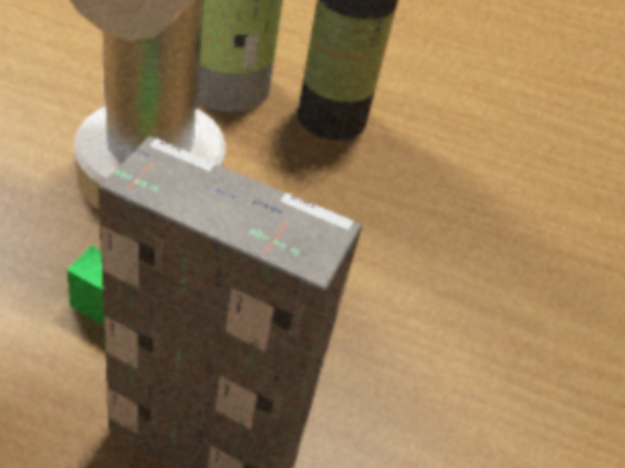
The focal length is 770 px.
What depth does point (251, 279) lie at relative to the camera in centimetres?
29.2

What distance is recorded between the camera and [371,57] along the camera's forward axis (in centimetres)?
58.4

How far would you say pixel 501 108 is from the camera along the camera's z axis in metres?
0.702

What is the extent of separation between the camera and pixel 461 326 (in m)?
0.525

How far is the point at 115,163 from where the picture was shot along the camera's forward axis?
52.6cm

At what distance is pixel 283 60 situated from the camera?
706 mm
